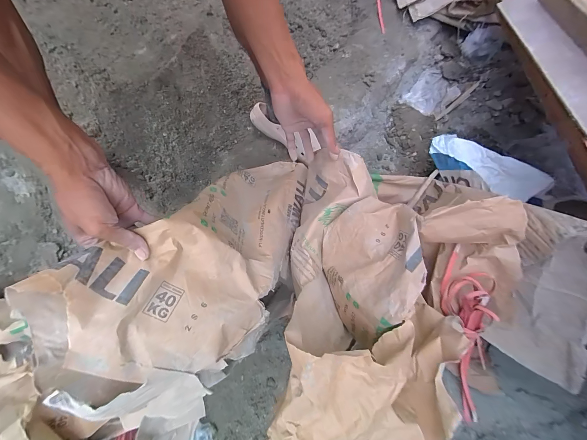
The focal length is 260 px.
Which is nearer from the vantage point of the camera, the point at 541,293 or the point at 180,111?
the point at 541,293

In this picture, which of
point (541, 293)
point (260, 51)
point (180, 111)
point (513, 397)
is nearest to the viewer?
point (260, 51)

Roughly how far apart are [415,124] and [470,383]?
0.737 meters

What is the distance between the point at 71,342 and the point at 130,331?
0.175 feet

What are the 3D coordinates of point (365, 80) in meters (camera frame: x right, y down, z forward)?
(0.228, -0.441, 0.817)

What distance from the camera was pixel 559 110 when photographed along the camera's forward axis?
477mm

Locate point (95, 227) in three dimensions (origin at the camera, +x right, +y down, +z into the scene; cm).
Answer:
(-22.2, 0.9, 28.4)

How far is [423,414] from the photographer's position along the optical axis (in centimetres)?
38.3

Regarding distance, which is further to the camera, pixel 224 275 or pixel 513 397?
pixel 513 397

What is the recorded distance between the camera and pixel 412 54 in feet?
2.891

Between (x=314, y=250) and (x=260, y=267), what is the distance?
0.371ft

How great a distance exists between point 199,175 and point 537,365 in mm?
886

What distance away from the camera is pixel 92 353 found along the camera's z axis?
0.273 metres

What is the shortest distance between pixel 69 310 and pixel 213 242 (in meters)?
0.169

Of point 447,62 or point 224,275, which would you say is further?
point 447,62

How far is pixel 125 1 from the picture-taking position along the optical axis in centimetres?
81.1

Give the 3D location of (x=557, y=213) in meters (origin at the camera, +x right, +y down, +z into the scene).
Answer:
(0.413, -0.009, 0.406)

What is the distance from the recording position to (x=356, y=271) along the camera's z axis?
17.35 inches

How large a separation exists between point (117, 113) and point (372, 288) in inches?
32.61

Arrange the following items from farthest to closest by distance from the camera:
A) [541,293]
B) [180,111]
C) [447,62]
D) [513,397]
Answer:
1. [447,62]
2. [180,111]
3. [513,397]
4. [541,293]

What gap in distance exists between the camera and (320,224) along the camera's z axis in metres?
0.475

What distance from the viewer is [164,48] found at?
0.743 metres

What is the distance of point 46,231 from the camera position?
736 mm
